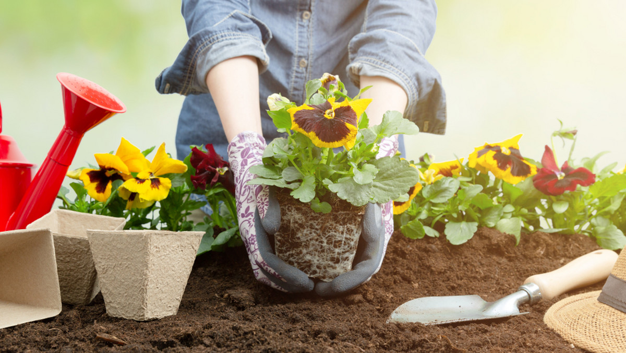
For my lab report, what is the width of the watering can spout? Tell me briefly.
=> 8.1 cm, roughly.
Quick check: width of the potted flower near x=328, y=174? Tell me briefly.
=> Maybe 15.7 cm.
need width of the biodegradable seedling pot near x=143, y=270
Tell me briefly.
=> My estimate is 8.3 cm.
